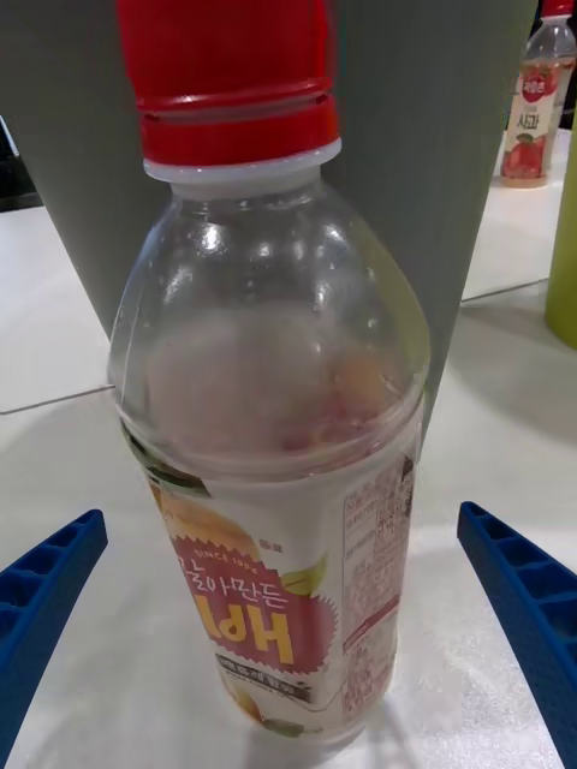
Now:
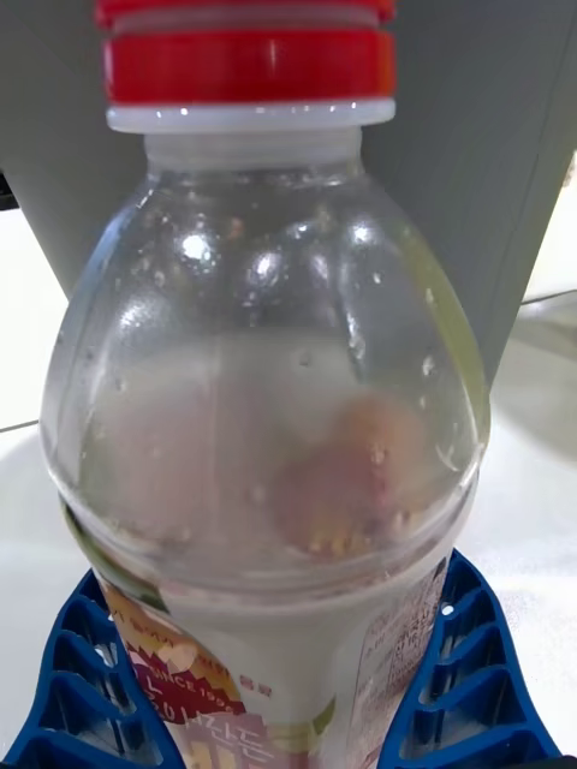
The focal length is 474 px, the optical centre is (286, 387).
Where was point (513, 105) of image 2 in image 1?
[429, 118]
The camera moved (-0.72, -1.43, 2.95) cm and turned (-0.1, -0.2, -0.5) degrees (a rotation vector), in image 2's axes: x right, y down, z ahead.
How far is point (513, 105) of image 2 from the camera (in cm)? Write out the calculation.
Match in image 1: (429, 118)
Lens distortion: small
Corrected for the turn = (429, 118) rotated by (0.1, 0.2, 0.5) degrees = (433, 118)
Shift in x = 433 − 513 = -80 px
Pixels from centre = 433 − 286 = 147 px
Depth = (focal length × move right − pixels from centre × move ahead) / shift = (474 × (-0.72) − 147 × 2.95) / (-80) = (-341.28 − 433.65) / (-80) = -774.93 / (-80) = 9.7 cm
